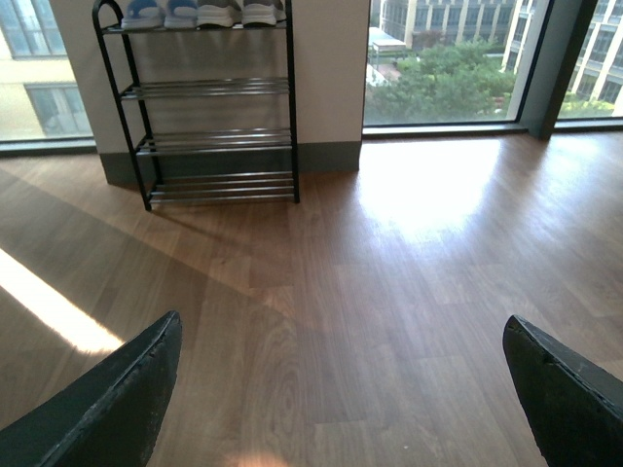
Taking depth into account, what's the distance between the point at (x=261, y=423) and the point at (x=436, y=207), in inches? about 33.7 inches
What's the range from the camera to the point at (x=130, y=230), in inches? about 43.8 inches
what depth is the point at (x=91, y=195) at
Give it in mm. about 1286 millimetres
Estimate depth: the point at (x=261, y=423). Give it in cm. about 63.8 centimetres
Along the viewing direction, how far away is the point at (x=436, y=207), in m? about 1.223 metres
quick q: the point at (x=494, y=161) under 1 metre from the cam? nope
